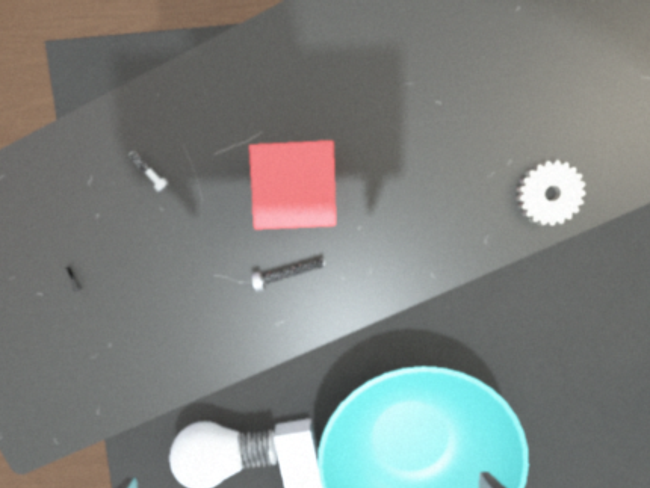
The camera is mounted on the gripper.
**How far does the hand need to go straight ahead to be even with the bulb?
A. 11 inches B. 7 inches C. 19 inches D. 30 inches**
B

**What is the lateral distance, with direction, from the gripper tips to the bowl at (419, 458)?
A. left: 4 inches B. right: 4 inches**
B

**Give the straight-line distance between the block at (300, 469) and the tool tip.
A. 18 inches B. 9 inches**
B

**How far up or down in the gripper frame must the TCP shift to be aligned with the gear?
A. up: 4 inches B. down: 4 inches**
A

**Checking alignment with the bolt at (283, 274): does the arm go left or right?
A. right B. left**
B

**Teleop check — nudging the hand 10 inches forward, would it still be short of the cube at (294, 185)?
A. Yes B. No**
B

